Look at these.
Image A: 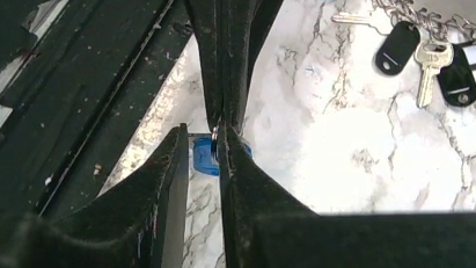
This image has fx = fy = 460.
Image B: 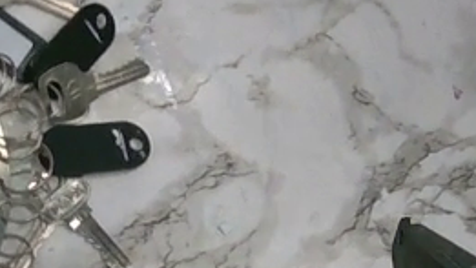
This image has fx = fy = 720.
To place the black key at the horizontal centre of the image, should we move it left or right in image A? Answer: Left.
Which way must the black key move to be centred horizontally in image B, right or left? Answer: Right.
